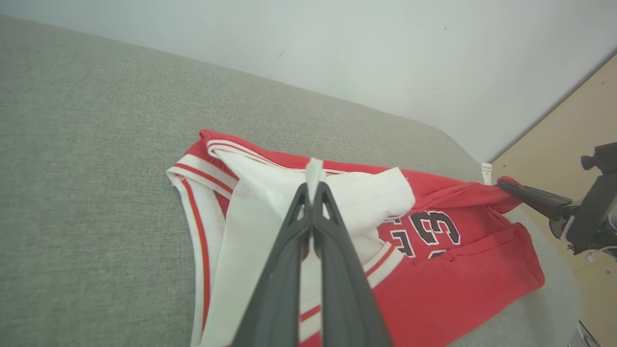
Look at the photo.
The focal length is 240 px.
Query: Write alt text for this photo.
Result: A gripper holds part of a red and white jersey on a grey surface while another robot arm holds it at the right.
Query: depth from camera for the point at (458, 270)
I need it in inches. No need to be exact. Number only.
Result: 9
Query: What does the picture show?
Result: A wrist camera view of two robot grippers handling red and white sports clothing on a grey surface, with a pale wall behind.
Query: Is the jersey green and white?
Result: No, it's red and white.
